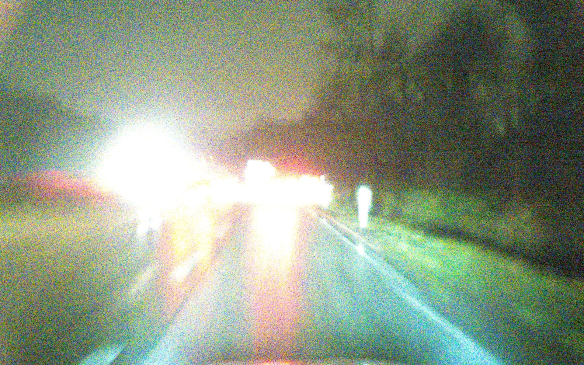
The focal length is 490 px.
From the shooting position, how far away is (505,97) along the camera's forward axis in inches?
810

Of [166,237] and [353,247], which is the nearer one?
[353,247]

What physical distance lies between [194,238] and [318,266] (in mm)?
4936

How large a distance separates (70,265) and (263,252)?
144 inches

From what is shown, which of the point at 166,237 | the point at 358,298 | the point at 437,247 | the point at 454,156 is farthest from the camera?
the point at 454,156

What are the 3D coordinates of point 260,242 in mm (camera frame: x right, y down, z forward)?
(-865, 1417, 11643)

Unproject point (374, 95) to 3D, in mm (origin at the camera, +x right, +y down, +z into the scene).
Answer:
(5457, -5636, 34510)

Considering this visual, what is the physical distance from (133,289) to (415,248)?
6.21m

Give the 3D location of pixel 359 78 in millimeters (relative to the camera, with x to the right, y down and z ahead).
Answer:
(4433, -6810, 34786)

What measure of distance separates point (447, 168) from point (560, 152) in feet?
29.5

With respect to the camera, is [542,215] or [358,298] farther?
[542,215]

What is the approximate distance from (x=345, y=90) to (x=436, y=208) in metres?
17.6

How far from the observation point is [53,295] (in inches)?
252

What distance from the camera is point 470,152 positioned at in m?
23.4

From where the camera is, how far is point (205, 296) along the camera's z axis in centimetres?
643

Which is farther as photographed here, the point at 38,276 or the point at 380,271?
the point at 380,271

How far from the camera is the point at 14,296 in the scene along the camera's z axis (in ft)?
20.3

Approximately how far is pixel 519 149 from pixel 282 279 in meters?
8.80

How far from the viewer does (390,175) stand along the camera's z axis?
32196mm

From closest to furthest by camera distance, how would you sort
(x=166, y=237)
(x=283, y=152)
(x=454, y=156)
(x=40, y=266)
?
1. (x=40, y=266)
2. (x=166, y=237)
3. (x=454, y=156)
4. (x=283, y=152)

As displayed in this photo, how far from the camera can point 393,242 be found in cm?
1176

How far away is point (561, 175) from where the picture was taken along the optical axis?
10.3 metres

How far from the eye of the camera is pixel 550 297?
635cm
